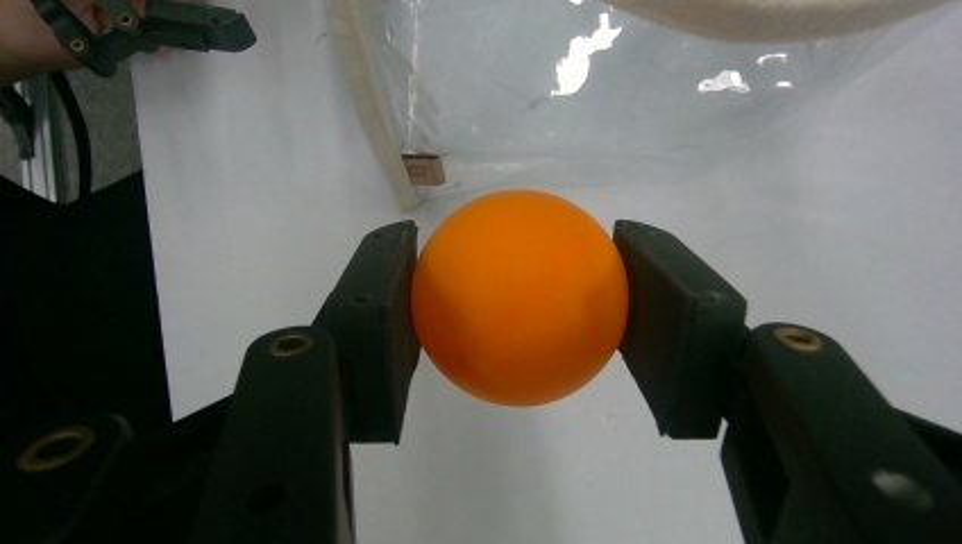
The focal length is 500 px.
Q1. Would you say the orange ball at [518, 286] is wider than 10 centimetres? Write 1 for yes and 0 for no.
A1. 0

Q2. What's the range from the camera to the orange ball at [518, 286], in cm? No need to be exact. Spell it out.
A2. Nine centimetres.

